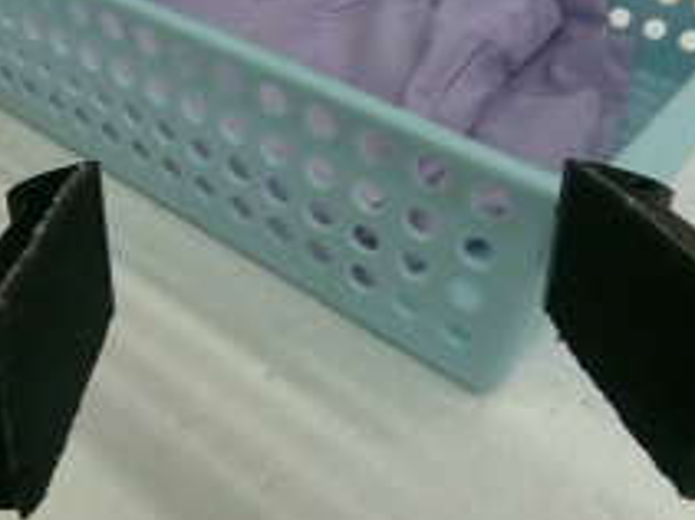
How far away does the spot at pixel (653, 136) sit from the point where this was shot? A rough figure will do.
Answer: 16 cm
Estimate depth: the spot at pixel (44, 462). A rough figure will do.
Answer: 8 cm
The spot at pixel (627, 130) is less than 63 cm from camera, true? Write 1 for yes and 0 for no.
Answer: 1
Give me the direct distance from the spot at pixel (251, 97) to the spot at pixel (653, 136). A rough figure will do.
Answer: 9 cm
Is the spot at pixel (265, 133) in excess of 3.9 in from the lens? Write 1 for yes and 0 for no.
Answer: 1
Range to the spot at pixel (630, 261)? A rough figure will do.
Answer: 9 cm
